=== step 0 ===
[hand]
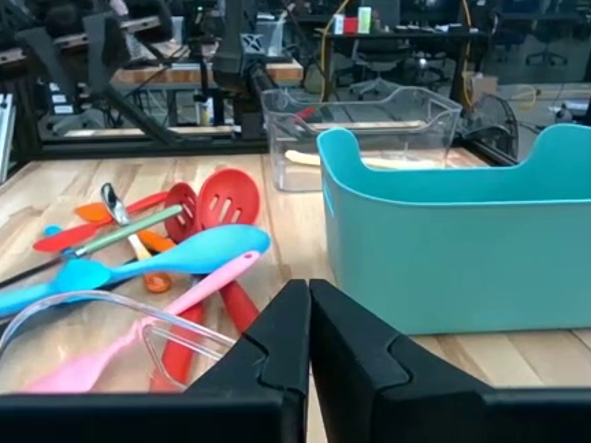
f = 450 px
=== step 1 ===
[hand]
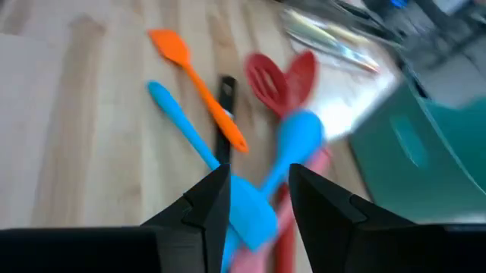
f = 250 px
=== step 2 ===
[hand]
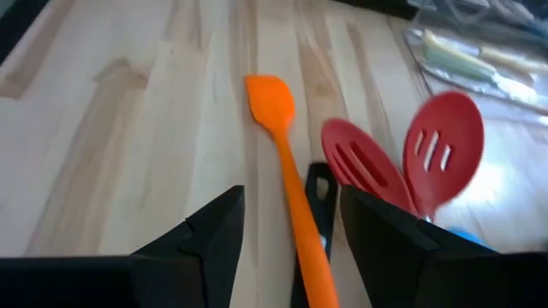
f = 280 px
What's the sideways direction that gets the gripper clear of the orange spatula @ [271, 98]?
right
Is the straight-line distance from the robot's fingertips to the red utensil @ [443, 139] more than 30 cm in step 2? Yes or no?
no
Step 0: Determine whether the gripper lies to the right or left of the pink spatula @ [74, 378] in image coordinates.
right
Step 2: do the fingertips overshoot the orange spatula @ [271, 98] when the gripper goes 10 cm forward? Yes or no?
no
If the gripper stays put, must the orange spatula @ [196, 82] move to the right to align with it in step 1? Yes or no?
yes
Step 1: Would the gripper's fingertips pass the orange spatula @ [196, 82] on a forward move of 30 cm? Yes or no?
yes
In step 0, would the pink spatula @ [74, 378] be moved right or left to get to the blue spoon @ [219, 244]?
right
